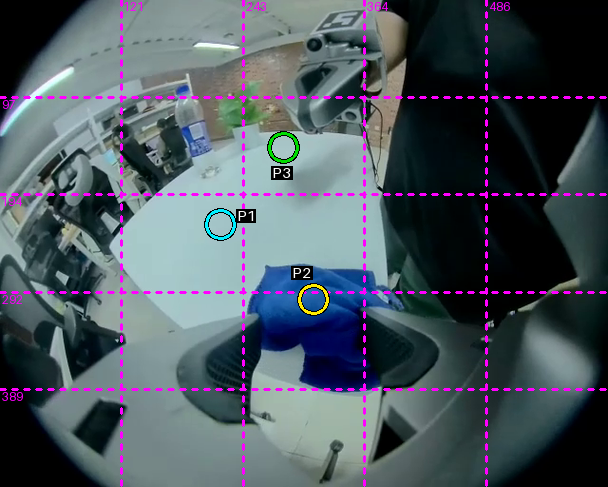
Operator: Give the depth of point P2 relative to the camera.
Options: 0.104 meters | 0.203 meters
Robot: 0.104 meters
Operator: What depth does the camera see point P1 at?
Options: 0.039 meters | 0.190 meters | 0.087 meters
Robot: 0.190 meters
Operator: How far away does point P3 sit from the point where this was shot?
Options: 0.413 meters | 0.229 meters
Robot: 0.413 meters
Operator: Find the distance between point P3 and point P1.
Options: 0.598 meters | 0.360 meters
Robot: 0.360 meters
